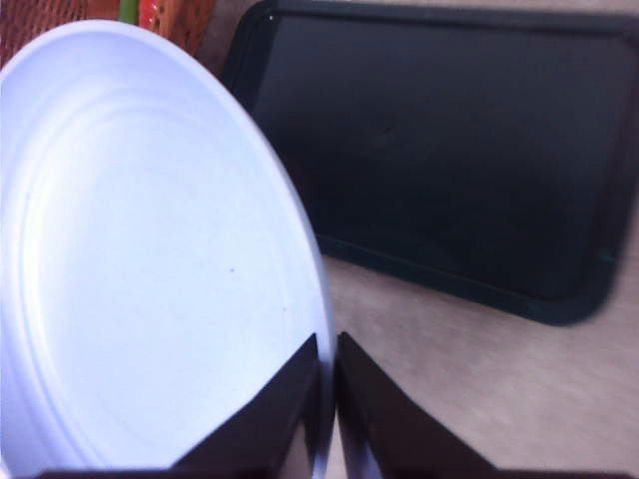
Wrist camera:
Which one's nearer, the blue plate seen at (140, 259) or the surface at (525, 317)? the blue plate seen at (140, 259)
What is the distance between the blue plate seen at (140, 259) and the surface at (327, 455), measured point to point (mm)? about 110 millimeters
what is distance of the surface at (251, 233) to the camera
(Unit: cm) about 14.6 centimeters
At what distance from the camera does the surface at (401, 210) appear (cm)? about 26.3 centimeters
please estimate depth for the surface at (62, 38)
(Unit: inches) about 5.9 inches
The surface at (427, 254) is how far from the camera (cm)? about 25.2 centimeters
